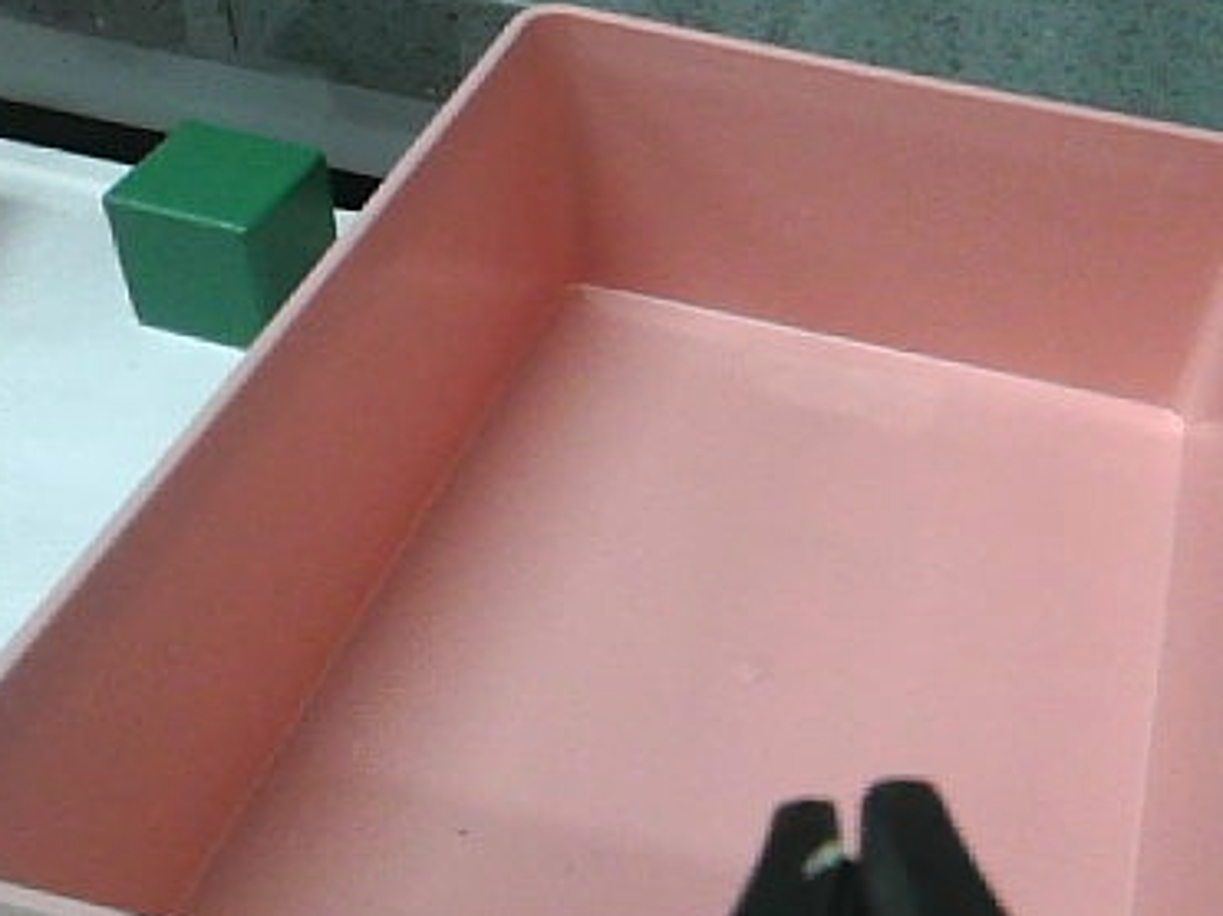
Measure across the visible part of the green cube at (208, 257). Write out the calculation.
Real size ≈ 6.7 cm
Opposite edges: (191, 335), (237, 133)
Apparent size = sqrt((237 - 191)^2 + (335 - 133)^2) = 207 px
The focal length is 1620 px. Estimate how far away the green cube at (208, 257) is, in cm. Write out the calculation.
Depth = focal length * real size / apparent size = 1620 * 6.7 / 207 = 52.4 cm
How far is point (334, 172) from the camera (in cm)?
57.7
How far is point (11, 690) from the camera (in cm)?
30.4
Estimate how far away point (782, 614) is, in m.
0.460
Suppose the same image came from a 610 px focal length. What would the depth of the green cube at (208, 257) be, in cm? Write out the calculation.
Depth = focal length * real size / apparent size = 610 * 6.7 / 207 = 19.7 cm
